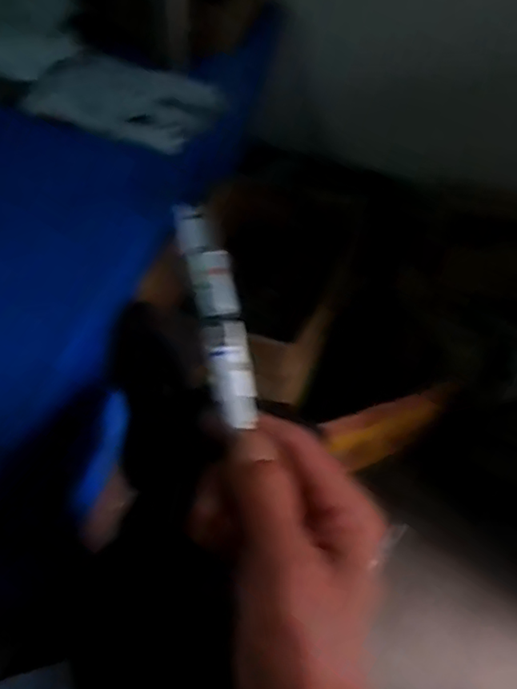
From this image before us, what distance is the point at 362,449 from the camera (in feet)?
3.651

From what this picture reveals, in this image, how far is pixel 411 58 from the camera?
4.152 feet

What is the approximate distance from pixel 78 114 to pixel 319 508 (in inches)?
33.70

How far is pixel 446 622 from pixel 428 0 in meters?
1.199

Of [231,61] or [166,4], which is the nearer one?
[166,4]

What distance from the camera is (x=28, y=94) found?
87.1 centimetres

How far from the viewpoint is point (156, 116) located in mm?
801

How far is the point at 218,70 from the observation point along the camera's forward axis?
107.3 centimetres

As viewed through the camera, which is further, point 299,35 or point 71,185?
point 299,35

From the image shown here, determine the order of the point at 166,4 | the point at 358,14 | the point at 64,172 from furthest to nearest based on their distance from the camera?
1. the point at 358,14
2. the point at 64,172
3. the point at 166,4

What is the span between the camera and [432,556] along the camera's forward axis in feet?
4.196

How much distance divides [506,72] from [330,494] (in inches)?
48.77

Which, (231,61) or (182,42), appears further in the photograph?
(231,61)

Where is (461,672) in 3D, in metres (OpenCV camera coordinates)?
(0.328, 0.533, 1.037)

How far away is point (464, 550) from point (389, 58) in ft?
3.427

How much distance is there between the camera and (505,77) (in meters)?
1.237

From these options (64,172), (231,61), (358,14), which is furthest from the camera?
(358,14)

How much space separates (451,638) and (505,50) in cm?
112.4

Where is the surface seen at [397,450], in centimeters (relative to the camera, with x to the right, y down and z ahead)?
(27.5, 21.0, 123.6)

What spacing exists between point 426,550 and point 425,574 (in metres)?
0.052

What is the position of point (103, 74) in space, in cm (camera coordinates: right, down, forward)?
(-24.9, -43.4, 92.5)

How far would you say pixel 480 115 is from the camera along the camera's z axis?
4.186 feet

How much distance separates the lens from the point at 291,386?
1.005 metres
